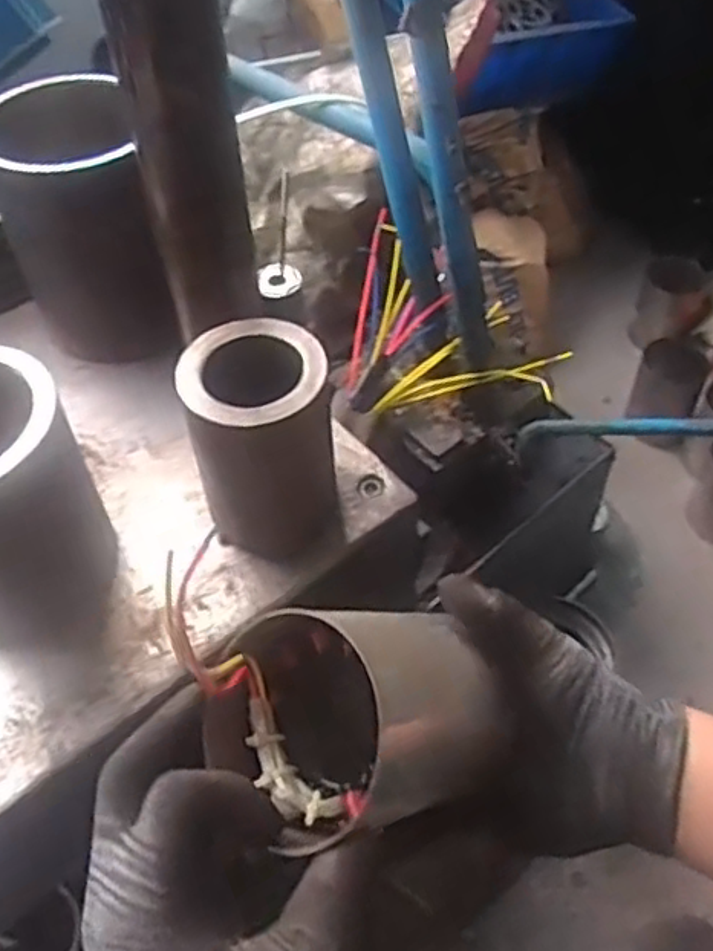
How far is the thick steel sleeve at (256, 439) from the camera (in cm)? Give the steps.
Edge pixels: (231, 321), (297, 558)
True size ≈ 16.0 cm
Size in pixels = √((297 − 231)² + (558 − 321)²) = 246 px
Focal length ≈ 850 px
Distance from the camera = focal length × true size / size in pixels = 850 × 16.0 / 246 = 55.3 cm
